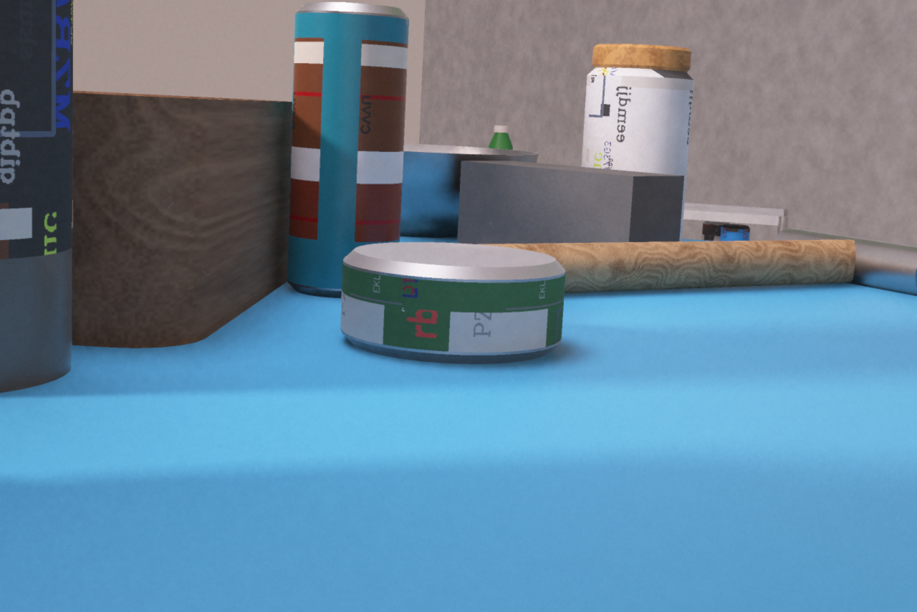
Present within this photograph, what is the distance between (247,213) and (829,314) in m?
0.283

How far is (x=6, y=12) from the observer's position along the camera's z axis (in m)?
0.368

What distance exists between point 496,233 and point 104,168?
0.389m

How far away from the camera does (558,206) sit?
30.44 inches

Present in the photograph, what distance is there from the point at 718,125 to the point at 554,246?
367.7 centimetres

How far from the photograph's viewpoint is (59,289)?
0.402 m

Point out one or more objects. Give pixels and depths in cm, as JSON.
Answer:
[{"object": "block", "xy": [565, 204], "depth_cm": 76.9}, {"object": "hammer", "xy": [734, 263], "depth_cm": 68.7}]

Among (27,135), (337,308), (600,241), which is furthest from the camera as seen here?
(600,241)

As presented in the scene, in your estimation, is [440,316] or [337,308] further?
[337,308]

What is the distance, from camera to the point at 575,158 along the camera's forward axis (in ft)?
15.927

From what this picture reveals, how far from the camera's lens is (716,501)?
12.21 inches

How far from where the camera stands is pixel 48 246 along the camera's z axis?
1.290 ft

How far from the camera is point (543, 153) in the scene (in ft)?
16.517

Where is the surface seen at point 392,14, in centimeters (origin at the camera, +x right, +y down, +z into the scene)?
(-3.0, -13.2, 58.3)

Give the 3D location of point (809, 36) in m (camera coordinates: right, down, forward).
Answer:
(1.045, -0.800, 3.831)

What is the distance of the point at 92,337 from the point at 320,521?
0.677 ft

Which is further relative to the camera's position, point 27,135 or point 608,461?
point 27,135

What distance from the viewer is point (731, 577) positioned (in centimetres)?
26.0
